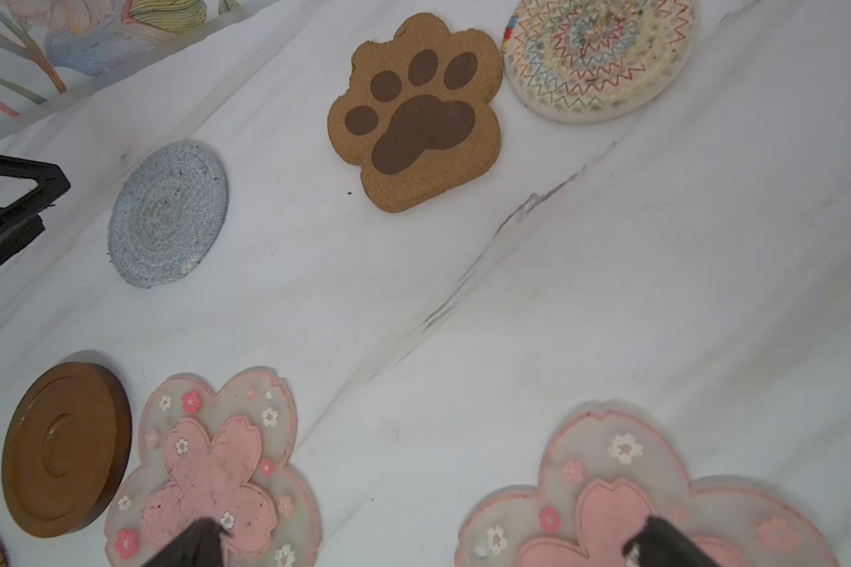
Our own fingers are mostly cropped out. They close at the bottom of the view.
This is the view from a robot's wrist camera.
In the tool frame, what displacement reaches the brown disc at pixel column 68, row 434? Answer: Left: 0.250 m, then down: 0.126 m, then forward: 0.170 m.
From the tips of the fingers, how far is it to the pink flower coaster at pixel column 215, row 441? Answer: 0.219 m.
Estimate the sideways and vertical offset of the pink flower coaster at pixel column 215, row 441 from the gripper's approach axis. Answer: Left: 0.130 m, then down: 0.106 m.
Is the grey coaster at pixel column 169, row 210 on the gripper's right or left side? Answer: Left.
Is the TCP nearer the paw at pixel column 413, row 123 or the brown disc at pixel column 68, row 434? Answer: The paw.
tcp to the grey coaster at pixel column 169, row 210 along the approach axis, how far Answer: 0.257 m.
